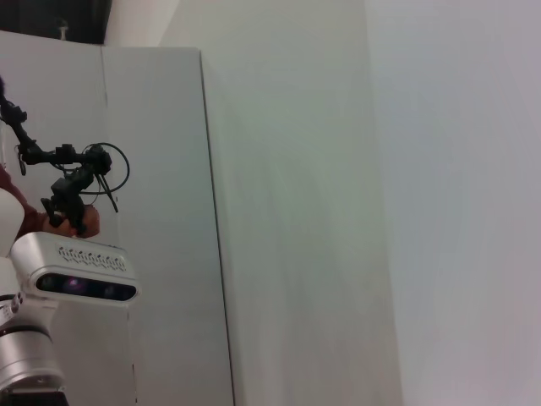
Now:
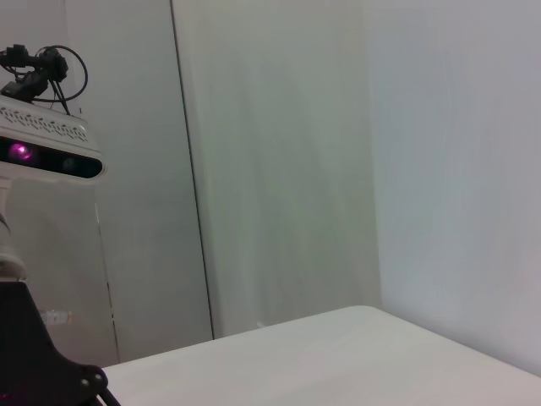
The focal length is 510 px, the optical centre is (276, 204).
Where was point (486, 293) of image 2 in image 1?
out of view
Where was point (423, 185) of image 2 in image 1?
[437, 293]
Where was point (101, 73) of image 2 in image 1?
[139, 166]
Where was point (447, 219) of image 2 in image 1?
[462, 329]
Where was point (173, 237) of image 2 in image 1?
[199, 322]
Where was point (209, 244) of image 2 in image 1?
[233, 331]
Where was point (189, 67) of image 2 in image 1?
[220, 160]
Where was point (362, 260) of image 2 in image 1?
[384, 358]
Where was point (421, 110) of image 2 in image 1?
[432, 222]
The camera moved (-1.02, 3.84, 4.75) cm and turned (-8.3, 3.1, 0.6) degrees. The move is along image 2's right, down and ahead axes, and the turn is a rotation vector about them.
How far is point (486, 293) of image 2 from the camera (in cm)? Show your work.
Same point in image 1: out of view, so can't triangulate
Depth by eye ≈ 56.8 cm
